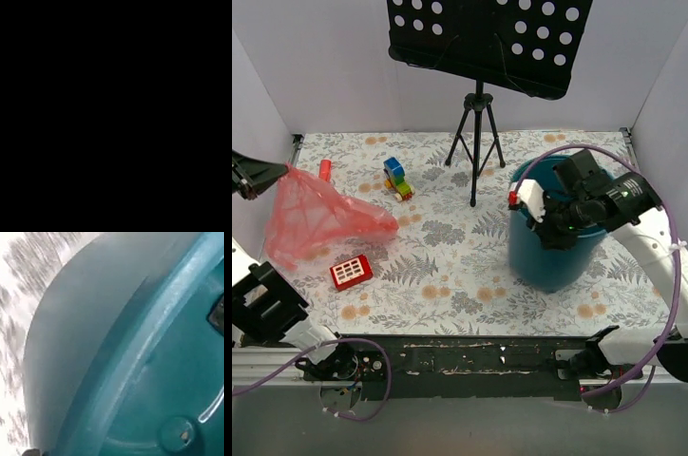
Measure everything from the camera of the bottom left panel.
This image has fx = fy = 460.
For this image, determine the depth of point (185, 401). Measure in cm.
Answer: Depth: 25.6 centimetres.
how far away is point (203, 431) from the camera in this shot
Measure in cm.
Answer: The depth is 25.6 centimetres.
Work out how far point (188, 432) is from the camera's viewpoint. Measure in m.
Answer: Roughly 0.255 metres from the viewpoint.
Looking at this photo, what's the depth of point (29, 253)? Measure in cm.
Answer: Around 38.5 centimetres.
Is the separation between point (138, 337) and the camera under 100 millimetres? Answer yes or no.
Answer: Yes
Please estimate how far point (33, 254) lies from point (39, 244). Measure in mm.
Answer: I'd say 10 millimetres.
